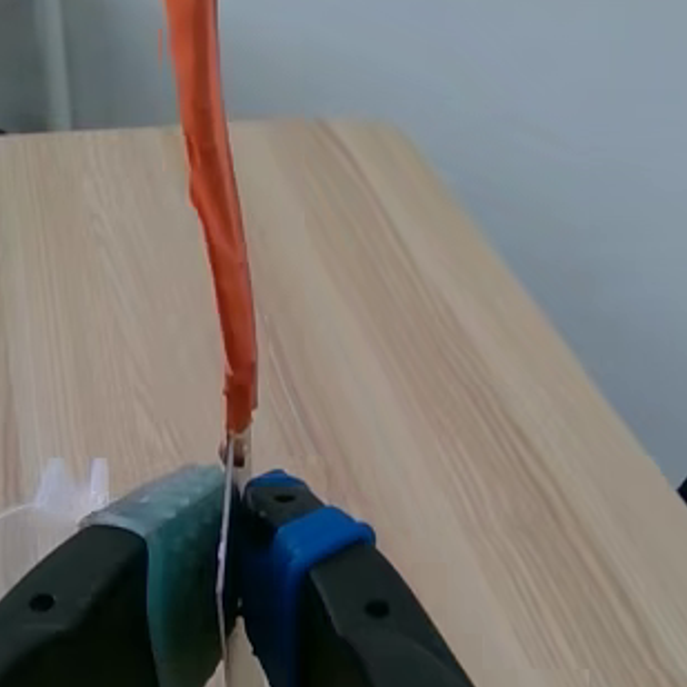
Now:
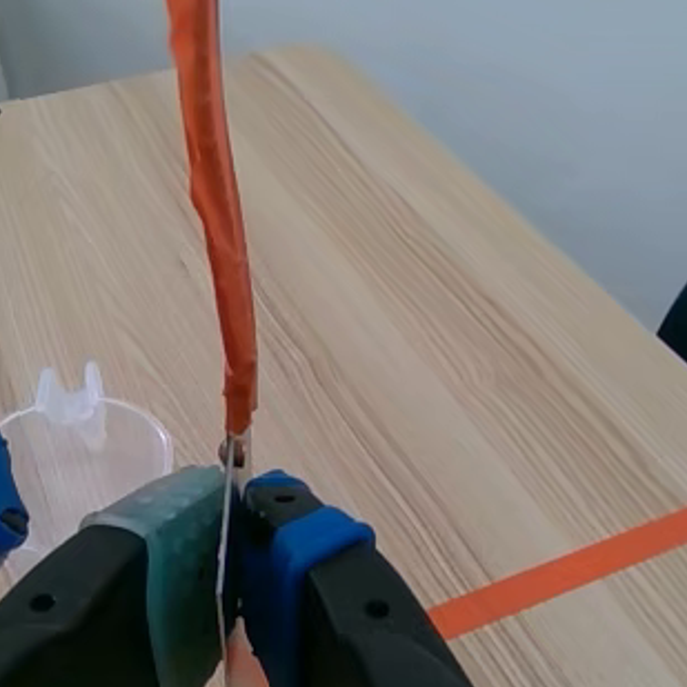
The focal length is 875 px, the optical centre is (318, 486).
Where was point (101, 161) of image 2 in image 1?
[148, 212]
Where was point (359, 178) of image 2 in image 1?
[405, 275]
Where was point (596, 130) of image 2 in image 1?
[650, 244]
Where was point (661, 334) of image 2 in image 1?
[683, 494]
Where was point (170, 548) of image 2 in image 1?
on the gripper
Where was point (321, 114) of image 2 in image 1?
[377, 198]
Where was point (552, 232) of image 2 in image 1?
[589, 333]
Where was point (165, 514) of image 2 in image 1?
on the gripper
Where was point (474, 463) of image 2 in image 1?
[477, 613]
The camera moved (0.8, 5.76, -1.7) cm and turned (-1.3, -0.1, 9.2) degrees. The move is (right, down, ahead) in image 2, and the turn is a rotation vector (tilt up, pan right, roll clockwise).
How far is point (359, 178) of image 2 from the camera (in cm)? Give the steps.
Match in image 1: (405, 275)
Lens distortion: small
Without the rotation = (405, 275) rotated by (1.3, 0.1, -9.2) degrees = (370, 243)
Shift in y = 243 - 178 = 65 px
Pixels from centre = 243 - 486 = -243 px
Depth = (focal length * move down - pixels from centre * move ahead) / shift = (875 * 5.76 - (-243) * (-1.7)) / 65 = (5040 - 413.1) / 65 = 4626.9 / 65 = 71.2 cm
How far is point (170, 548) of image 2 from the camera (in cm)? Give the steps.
Match in image 1: it moves with the camera, so can't triangulate
Depth ~ 10.5 cm
